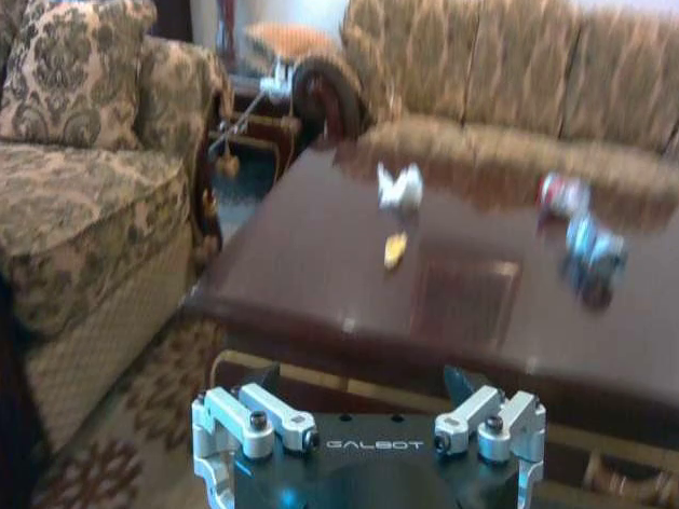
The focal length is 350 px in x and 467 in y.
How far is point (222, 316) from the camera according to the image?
47.1cm

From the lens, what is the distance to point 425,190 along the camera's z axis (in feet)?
2.762

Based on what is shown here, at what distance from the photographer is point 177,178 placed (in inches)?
40.13

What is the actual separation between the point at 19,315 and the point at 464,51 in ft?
6.534

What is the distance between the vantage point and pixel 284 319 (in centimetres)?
46.2

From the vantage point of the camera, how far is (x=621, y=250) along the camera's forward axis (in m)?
0.578

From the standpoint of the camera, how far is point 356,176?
0.886 meters

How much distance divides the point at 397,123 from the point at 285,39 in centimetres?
73.3

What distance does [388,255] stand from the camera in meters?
0.577

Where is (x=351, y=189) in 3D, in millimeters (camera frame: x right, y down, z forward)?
(29, -114, 810)

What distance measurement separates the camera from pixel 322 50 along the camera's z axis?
154.1cm

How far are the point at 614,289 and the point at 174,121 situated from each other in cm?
117.1

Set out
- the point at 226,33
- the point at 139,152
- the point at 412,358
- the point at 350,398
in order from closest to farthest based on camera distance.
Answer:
the point at 412,358 < the point at 350,398 < the point at 139,152 < the point at 226,33

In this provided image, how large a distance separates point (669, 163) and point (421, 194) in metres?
1.638

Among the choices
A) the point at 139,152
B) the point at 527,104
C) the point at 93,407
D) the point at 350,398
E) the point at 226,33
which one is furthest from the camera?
the point at 226,33

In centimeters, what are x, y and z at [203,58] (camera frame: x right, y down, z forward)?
(-44.3, -48.1, 114.5)

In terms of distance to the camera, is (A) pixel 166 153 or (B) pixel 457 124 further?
(B) pixel 457 124

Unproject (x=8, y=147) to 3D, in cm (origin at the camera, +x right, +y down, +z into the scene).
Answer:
(-88.9, -21.6, 95.2)

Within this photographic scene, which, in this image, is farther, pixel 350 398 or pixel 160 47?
pixel 160 47

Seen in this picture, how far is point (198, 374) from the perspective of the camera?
1067 millimetres

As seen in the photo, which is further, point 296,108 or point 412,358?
point 296,108

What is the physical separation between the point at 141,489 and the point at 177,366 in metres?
0.320

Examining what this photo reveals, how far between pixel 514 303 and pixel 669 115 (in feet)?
6.447
